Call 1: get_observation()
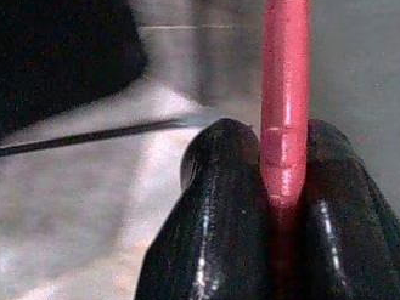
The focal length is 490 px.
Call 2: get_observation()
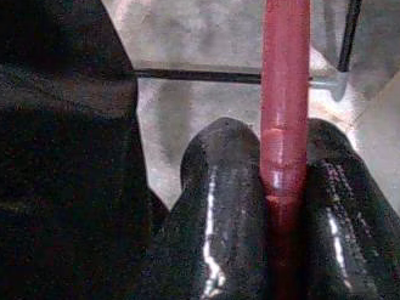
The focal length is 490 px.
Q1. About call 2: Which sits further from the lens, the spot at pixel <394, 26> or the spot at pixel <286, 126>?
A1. The spot at pixel <394, 26>

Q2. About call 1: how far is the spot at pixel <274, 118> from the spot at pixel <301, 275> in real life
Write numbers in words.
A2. One inch

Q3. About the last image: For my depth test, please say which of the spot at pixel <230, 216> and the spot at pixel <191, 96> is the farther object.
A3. The spot at pixel <191, 96>

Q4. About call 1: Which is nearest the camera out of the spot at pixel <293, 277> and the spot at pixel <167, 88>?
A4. The spot at pixel <293, 277>

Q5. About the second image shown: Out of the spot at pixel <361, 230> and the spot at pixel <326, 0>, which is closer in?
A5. The spot at pixel <361, 230>

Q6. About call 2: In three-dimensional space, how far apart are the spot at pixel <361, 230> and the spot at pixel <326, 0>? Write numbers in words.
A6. Thirty-five inches

